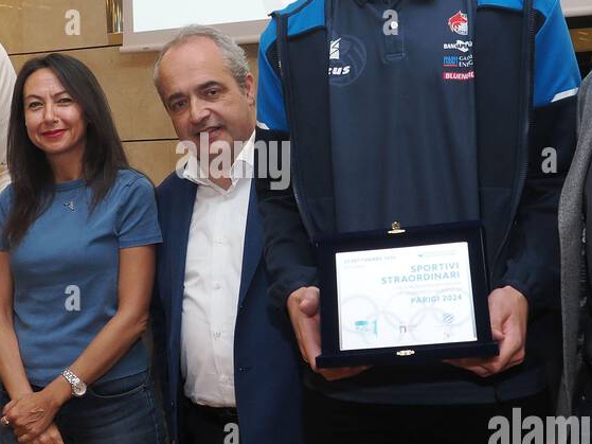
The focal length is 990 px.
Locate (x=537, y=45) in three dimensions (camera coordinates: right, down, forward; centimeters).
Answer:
(41, -30, 173)

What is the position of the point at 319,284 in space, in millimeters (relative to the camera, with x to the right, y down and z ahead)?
(38, 105, 1670)

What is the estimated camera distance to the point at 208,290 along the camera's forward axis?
6.95 feet

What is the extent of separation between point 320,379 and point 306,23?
0.64 metres

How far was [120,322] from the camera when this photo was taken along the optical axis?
7.14 feet

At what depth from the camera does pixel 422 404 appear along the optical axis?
169cm

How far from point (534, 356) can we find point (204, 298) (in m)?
0.72

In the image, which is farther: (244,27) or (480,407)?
(244,27)

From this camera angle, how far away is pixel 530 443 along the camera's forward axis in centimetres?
168

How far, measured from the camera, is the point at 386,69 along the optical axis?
174 cm

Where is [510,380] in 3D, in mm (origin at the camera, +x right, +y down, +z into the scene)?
(357, 265, 1680)

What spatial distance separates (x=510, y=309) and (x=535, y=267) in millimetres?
98

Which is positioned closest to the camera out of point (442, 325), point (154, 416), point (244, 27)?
point (442, 325)

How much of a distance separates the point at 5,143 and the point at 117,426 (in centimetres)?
83

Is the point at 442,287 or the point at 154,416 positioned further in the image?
the point at 154,416

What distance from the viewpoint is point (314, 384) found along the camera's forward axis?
1766 mm

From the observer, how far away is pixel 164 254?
7.27ft

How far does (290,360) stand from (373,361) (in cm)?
45

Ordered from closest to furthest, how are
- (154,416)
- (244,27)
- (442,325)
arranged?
1. (442,325)
2. (154,416)
3. (244,27)

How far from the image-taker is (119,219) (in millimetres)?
2229

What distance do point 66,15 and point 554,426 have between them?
4163 mm

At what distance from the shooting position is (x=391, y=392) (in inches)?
66.8
